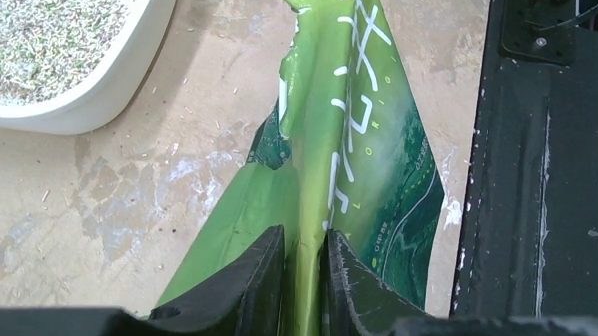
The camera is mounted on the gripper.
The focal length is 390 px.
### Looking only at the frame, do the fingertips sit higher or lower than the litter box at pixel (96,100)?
lower

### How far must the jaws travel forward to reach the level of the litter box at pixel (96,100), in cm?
around 15.2 cm

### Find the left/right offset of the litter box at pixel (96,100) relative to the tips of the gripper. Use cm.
left by 16.2 cm

